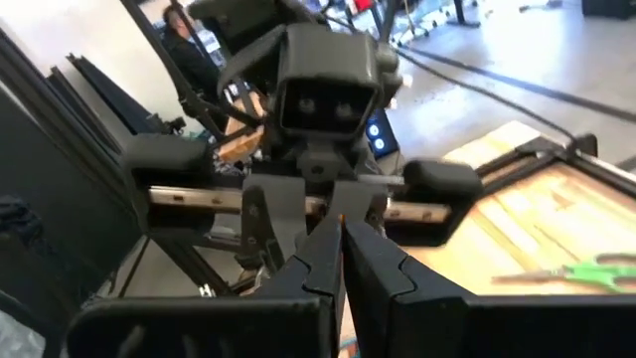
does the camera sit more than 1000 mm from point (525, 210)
No

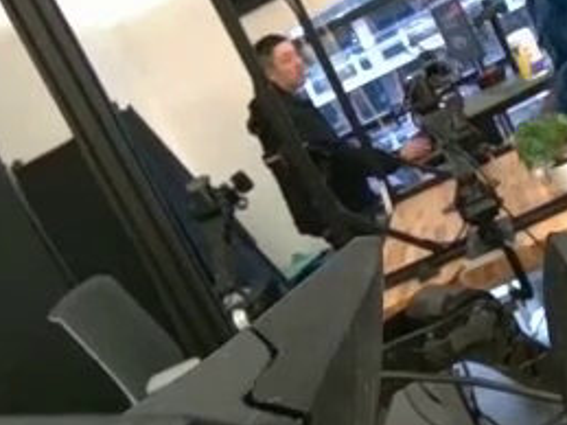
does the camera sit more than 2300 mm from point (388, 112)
Yes

